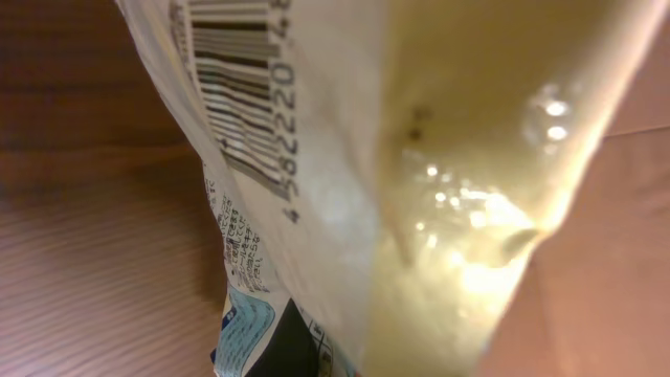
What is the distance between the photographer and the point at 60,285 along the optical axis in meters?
0.163

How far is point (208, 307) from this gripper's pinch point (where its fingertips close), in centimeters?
14.0

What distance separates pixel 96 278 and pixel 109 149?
6.8 cm

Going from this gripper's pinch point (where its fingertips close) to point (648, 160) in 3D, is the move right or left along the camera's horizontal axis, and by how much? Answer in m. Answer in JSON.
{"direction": "right", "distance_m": 0.357}

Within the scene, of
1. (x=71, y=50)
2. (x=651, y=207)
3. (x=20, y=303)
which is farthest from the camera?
(x=651, y=207)

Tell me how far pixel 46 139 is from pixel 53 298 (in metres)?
0.078

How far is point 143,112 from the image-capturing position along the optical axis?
7.69 inches

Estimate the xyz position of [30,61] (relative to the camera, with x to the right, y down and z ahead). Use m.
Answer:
(-0.148, -0.062, 0.166)

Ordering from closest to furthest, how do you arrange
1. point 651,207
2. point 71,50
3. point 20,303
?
point 20,303 → point 71,50 → point 651,207

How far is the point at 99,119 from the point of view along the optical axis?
0.181m

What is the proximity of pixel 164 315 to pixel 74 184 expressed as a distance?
0.278 feet

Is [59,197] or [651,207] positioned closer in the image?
[59,197]

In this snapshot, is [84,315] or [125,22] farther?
[125,22]

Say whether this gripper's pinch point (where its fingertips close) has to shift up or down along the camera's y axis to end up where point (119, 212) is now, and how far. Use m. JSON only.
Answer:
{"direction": "up", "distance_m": 0.021}

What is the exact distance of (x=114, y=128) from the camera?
7.28 inches

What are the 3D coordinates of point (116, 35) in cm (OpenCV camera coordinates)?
(-12.2, -8.6, 19.1)

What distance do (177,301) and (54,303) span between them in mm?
56

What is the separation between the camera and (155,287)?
0.620ft

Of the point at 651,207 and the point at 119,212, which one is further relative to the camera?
the point at 651,207

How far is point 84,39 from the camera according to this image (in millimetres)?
180

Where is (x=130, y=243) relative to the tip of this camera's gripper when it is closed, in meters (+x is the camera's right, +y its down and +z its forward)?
(-0.110, -0.004, 0.089)

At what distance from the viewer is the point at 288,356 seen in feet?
0.207

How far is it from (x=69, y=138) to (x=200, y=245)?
8.8 cm

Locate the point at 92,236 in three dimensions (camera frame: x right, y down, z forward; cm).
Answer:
(-12.3, 2.5, 17.4)

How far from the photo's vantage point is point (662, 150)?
0.374m

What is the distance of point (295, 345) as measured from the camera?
0.215 ft

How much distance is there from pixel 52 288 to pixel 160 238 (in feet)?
0.171
